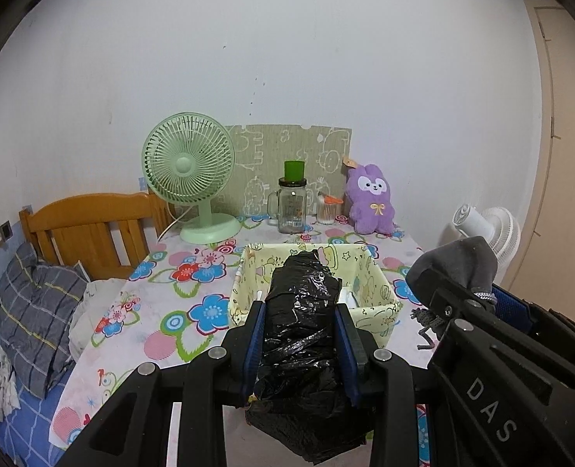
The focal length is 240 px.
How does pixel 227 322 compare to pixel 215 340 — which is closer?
pixel 215 340

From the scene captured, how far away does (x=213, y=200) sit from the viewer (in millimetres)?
741

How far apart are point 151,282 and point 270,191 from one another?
44.7cm

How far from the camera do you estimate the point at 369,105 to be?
0.64 meters

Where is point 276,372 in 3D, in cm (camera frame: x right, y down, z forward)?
(-0.5, 6.1, 9.2)

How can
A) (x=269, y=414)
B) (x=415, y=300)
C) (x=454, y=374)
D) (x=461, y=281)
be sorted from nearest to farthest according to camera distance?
(x=454, y=374) < (x=269, y=414) < (x=461, y=281) < (x=415, y=300)

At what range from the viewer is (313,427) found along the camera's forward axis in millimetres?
71

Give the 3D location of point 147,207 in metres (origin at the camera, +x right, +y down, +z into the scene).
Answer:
(-0.455, -0.091, 0.682)

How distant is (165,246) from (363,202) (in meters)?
0.55

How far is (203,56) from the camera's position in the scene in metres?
0.54

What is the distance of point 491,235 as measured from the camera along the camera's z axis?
0.62 metres

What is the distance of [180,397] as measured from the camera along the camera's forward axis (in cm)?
6.1

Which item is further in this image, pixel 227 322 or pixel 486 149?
pixel 486 149

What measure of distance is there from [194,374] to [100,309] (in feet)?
2.01

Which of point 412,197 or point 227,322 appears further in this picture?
point 412,197

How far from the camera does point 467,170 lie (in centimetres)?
73.2

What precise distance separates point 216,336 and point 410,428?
33.5 centimetres

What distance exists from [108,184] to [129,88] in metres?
0.34

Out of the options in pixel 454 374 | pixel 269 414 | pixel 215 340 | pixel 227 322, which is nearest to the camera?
pixel 454 374

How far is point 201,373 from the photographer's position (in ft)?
0.20

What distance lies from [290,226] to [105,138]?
2.341 ft

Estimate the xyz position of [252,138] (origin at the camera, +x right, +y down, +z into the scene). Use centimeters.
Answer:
(-10.6, -28.3, 66.9)

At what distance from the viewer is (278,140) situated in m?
0.68
